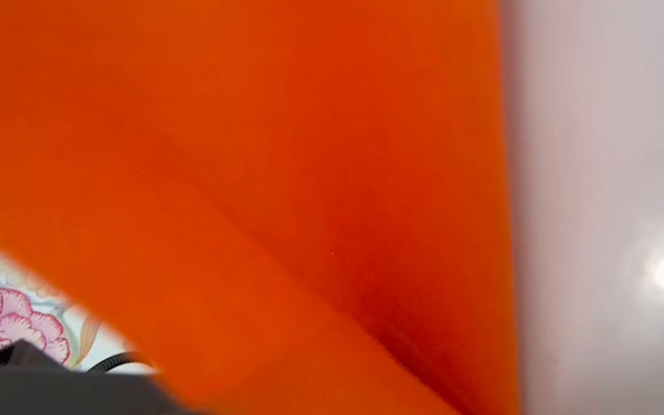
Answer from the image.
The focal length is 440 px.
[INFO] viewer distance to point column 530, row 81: 4.4 cm
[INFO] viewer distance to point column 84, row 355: 63.6 cm
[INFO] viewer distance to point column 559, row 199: 4.5 cm
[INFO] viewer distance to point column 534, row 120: 4.5 cm
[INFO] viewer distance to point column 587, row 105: 3.9 cm
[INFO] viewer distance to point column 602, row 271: 4.3 cm
